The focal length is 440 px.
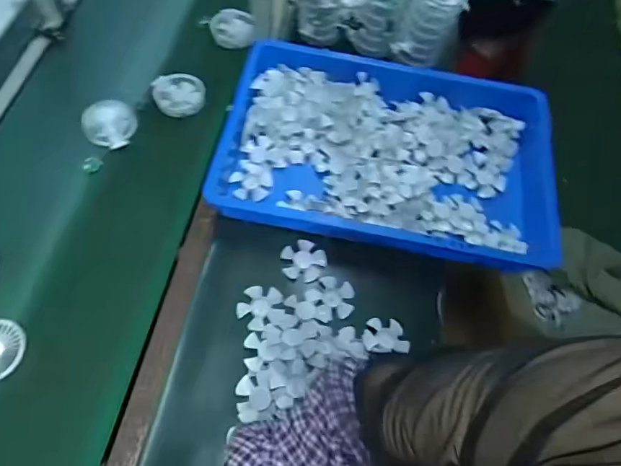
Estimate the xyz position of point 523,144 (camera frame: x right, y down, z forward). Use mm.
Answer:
(415, -172, 865)

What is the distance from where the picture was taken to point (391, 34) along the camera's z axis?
0.906 meters

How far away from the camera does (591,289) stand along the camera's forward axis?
1464mm

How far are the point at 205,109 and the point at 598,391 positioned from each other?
88.2cm

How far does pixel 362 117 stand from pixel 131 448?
671 millimetres

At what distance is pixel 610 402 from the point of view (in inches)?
6.57

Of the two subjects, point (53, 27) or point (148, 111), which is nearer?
point (148, 111)

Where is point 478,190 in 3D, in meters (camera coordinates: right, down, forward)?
(0.315, -0.079, 0.834)

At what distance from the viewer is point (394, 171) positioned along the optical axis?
0.817m

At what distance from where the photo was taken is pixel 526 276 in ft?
5.052

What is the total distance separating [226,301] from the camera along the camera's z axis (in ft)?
2.273

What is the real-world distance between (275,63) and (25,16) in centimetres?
54.3

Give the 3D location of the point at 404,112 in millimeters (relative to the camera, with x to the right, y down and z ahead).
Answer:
(187, -239, 885)

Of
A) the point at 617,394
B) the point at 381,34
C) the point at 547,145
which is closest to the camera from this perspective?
the point at 617,394

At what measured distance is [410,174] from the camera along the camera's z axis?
789 mm

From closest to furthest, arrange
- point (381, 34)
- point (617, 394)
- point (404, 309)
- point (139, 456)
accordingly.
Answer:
point (617, 394) → point (139, 456) → point (404, 309) → point (381, 34)

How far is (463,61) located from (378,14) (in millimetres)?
708

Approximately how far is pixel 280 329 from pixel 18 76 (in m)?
0.751

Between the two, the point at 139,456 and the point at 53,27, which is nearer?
the point at 139,456

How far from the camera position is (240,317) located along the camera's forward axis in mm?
686

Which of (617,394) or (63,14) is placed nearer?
(617,394)

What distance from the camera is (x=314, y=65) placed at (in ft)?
2.851

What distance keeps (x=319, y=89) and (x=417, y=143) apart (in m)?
0.216
